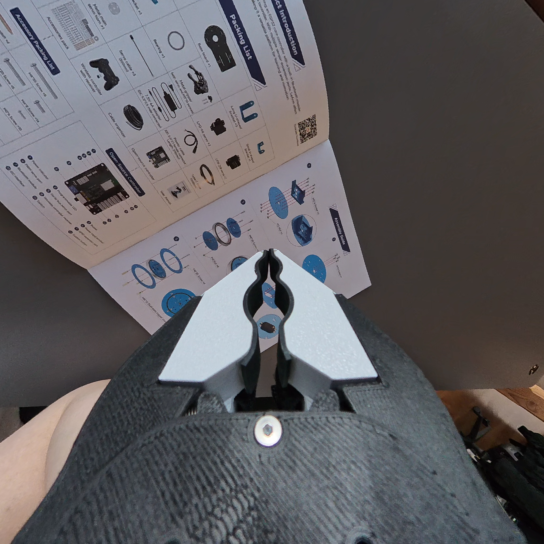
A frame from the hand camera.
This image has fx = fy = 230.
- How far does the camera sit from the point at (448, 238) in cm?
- ~35.7cm
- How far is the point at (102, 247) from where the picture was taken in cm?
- ~21.8cm
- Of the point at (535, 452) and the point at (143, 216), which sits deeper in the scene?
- The point at (535, 452)
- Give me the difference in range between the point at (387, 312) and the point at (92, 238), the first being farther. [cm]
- ~16.6cm
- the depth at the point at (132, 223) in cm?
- ~21.6cm
